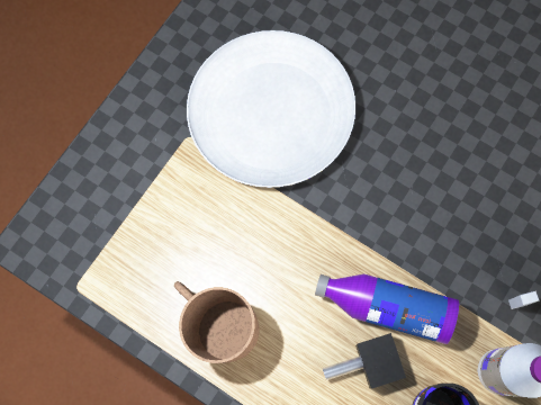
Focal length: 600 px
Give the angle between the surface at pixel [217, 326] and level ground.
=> About 0°.
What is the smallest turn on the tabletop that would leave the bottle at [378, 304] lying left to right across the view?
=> About 17°.
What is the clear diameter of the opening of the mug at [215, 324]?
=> About 86 mm.
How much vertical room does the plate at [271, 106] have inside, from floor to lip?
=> About 29 mm.
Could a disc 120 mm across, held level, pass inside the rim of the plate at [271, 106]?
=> Yes.
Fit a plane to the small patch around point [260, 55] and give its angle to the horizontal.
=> About 27°.
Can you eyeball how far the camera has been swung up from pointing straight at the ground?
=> About 18°.
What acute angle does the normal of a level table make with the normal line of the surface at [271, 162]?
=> About 0°.
